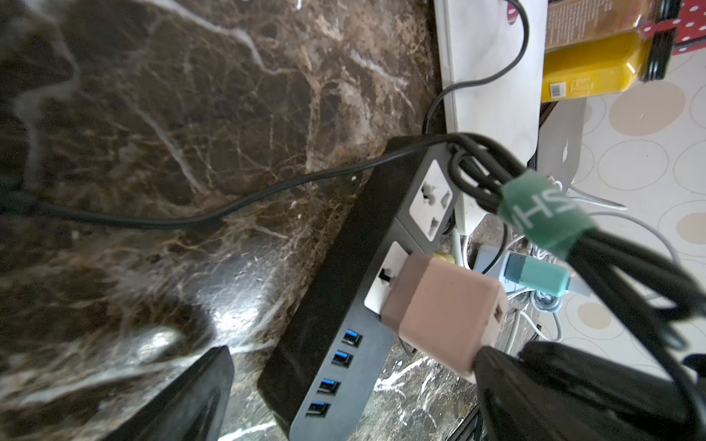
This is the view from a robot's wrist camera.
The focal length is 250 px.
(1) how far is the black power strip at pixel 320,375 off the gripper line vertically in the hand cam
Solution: Down by 0.7 inches.
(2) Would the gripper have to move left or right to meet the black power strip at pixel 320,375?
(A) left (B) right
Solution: (A)
